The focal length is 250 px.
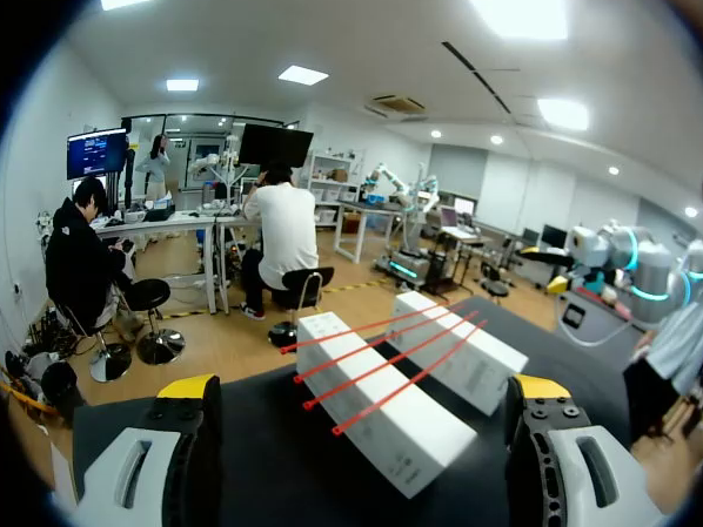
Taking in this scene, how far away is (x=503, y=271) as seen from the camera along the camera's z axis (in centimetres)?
416.7

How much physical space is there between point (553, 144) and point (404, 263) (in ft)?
10.451

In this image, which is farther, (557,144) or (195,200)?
(195,200)

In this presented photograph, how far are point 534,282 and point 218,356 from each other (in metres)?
5.115

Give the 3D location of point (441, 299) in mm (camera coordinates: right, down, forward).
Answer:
(1008, 408, 2654)

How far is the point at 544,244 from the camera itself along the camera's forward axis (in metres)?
3.586

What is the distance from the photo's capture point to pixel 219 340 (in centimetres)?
148.2

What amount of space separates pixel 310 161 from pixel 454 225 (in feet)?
9.781

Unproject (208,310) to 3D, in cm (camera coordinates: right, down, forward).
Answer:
(-117.1, 37.0, 177.0)

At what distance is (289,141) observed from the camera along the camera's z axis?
1900 mm

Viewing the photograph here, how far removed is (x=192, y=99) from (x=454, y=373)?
5842 mm

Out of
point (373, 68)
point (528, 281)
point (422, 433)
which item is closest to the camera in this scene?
point (422, 433)

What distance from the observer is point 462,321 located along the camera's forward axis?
425 millimetres

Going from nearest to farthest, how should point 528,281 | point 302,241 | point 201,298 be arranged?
point 302,241 < point 201,298 < point 528,281

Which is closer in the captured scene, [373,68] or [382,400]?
[382,400]

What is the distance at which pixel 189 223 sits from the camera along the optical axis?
53.84 inches

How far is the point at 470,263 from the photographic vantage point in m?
4.284

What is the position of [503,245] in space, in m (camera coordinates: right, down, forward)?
(2.064, -0.259, 2.939)

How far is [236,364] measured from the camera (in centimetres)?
132.4

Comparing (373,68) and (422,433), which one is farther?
(373,68)

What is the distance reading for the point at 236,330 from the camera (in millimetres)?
1629

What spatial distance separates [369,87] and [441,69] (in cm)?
133.1

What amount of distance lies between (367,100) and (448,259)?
118.50 inches
